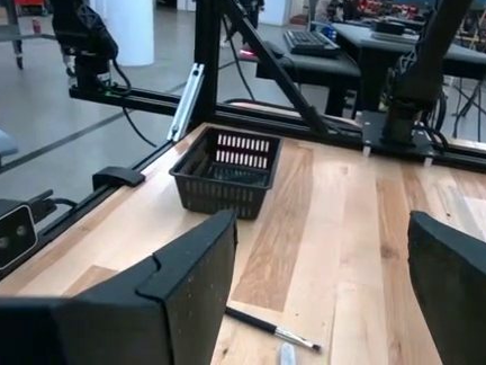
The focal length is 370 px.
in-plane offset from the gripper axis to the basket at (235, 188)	Left: 6 centimetres / down: 11 centimetres
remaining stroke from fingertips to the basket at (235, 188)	26 centimetres
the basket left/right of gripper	Left
